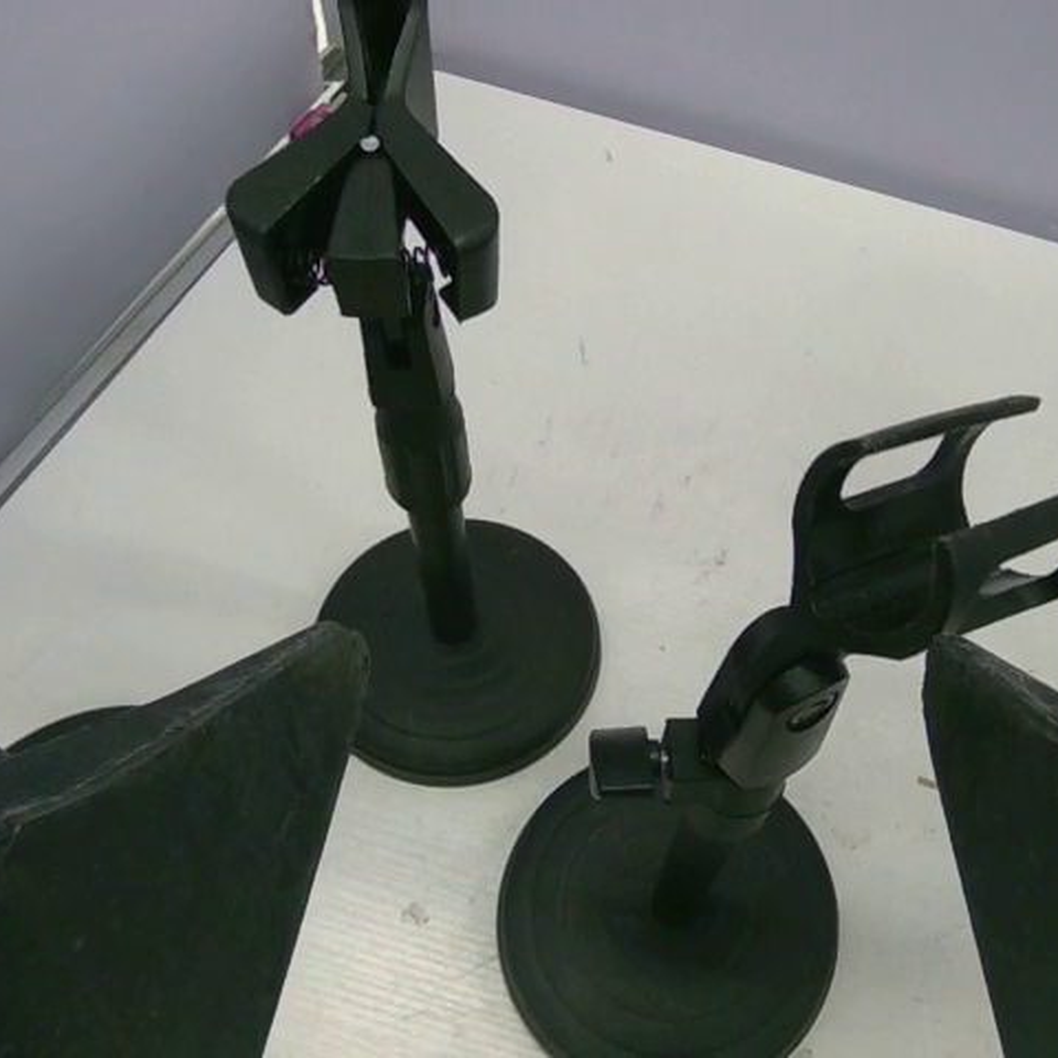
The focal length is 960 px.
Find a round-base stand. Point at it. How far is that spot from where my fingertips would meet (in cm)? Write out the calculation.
Where the fingertips would meet: at (638, 649), depth: about 14.9 cm
Round-base stand: at (627, 981), depth: about 30.2 cm
Forward = object depth - fingertip depth = 30.2 - 14.9 = 15.3 cm
Right of the fingertips: about -0.9 cm
Down from the fingertips: about 12.3 cm
Total distance = sqrt(forward^2 + right^2 + down^2) = sqrt(15.3^2 + (-0.9)^2 + 12.3^2) = 19.7 cm
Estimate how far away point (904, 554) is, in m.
0.160
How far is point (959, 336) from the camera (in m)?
0.506
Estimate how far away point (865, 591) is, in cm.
15.7
